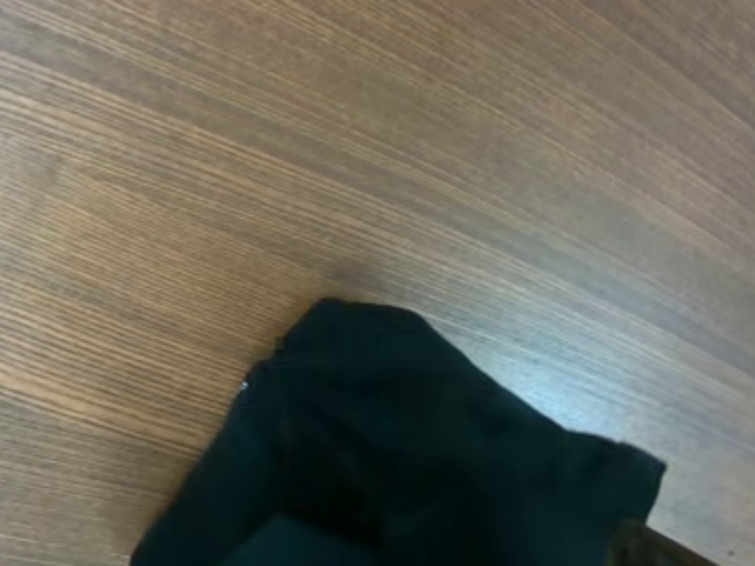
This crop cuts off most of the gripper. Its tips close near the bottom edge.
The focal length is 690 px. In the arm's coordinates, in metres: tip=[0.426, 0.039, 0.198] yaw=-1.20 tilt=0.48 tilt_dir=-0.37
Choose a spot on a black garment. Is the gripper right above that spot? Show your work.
Black garment: at (371, 550)
Spot straight below the gripper: (109, 340)
Gap right in the image ≈ 0.123 m
Gap up in the image ≈ -0.107 m
Image right, in the arm's axes = (cos(yaw), sin(yaw)) = (cos(-1.20), sin(-1.20)) = (0.362, -0.932)
Image up, in the arm's axes = (-sin(yaw), cos(yaw)) = (0.932, 0.362)
Move = gap right * image right + gap up * image up = 0.123 * (0.362, -0.932) + (-0.107) * (0.932, 0.362) = (-0.055, -0.153) m
New position = tip + move = (0.426, 0.039) + (-0.055, -0.153) = (0.371, -0.114) m
Length of the move = sqrt((-0.055)^2 + (-0.153)^2) = 0.163 m
Lined up (within 0.02 m)? 0.163 >= 0.02, so no
